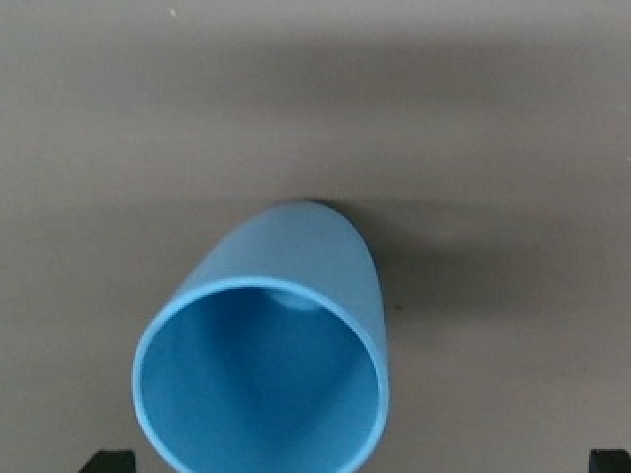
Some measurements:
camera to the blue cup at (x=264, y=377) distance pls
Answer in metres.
0.31 m
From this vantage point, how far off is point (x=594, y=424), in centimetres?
36 cm
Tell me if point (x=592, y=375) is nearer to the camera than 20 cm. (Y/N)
N
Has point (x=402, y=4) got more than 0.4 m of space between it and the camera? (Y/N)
N
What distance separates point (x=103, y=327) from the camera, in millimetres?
366 mm
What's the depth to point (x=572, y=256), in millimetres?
327 mm
